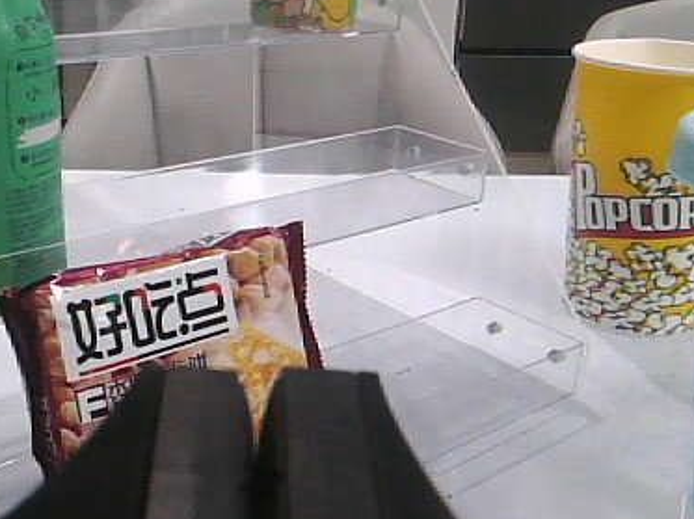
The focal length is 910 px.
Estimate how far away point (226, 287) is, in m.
0.39
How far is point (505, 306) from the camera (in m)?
0.64
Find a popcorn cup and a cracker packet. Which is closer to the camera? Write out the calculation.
Popcorn cup: at (640, 226), depth: about 57.0 cm
Cracker packet: at (218, 304), depth: about 38.5 cm
Comparison: 38.5 < 57.0
Closer to the camera: cracker packet
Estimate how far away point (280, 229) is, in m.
0.42
